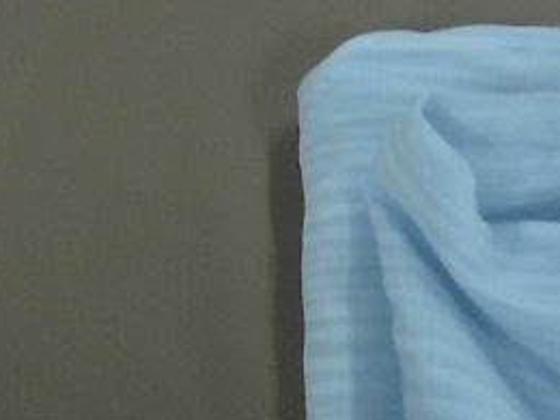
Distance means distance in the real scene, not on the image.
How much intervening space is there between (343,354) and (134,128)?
7.9 centimetres

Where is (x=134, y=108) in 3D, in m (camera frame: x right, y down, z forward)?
(-0.036, -0.026, 0.253)

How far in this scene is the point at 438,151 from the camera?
8.63 inches

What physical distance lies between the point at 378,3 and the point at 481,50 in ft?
0.12

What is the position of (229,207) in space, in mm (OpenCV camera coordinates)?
(-12, -1, 246)

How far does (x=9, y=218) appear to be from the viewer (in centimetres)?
24.3

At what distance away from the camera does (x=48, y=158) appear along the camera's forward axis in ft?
0.81

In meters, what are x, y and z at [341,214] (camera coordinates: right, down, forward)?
(0.014, 0.001, 0.226)

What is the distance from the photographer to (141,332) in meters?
0.23

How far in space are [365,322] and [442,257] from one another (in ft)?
0.07

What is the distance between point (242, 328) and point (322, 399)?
0.03 m

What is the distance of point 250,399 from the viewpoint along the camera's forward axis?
0.23 meters

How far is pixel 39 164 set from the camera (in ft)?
0.81

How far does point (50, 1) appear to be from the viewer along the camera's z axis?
0.26 m

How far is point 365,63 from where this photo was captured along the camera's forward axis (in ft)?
0.79

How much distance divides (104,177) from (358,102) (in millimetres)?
65

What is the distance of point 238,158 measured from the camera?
9.84 inches
